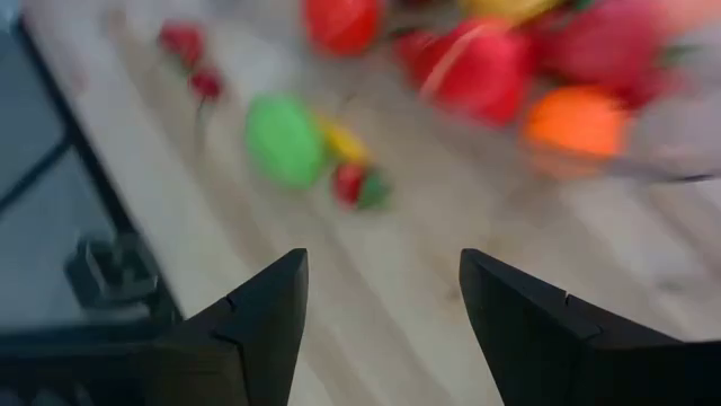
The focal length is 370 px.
point <477, 238> z distance from camera	24 cm.
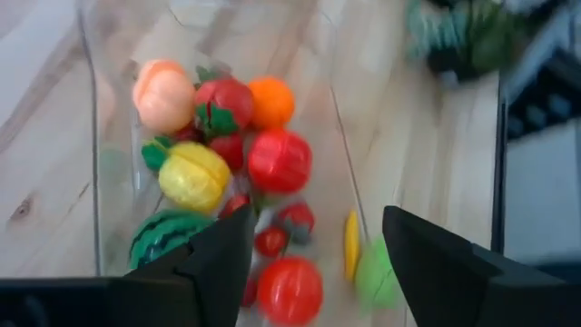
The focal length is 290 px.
point <349, 306> z distance from camera	28 cm.
